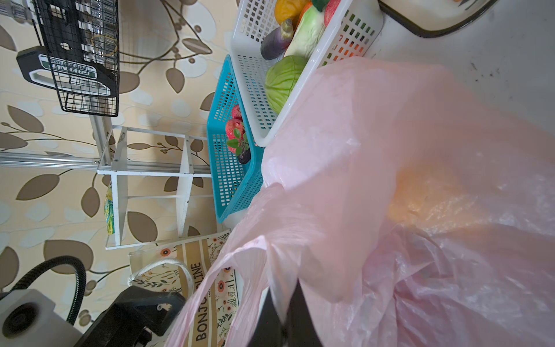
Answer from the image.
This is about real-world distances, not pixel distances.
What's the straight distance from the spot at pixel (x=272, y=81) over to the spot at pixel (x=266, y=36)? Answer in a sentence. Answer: A string stretched from the spot at pixel (x=272, y=81) to the spot at pixel (x=266, y=36) would measure 7.4 inches.
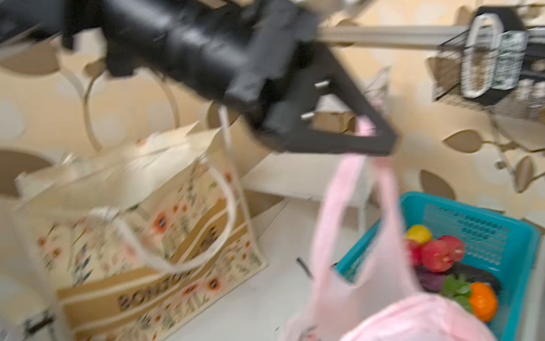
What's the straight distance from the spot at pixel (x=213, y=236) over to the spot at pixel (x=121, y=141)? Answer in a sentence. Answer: A string stretched from the spot at pixel (x=213, y=236) to the spot at pixel (x=121, y=141) would measure 10.7 inches.
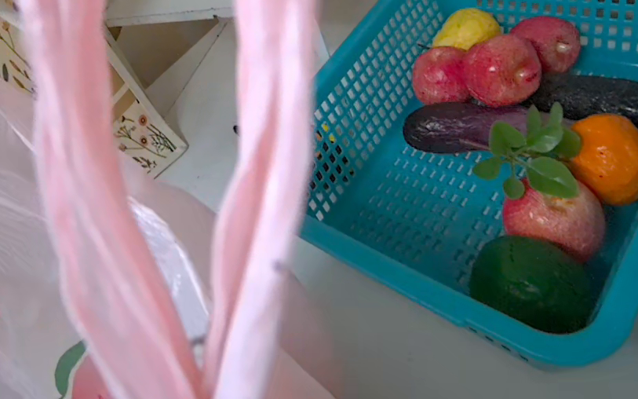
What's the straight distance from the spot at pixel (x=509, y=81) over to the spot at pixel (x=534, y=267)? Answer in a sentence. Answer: A string stretched from the spot at pixel (x=509, y=81) to the spot at pixel (x=534, y=267) would measure 6.6 inches.
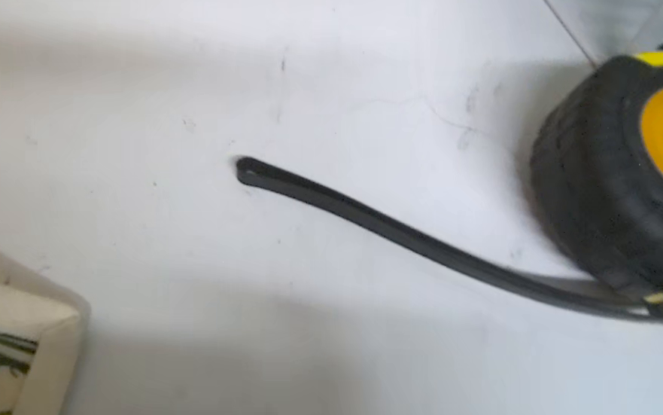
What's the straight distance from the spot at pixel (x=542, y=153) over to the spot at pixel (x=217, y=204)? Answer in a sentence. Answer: A string stretched from the spot at pixel (x=542, y=153) to the spot at pixel (x=217, y=204) would measure 4.0 inches.
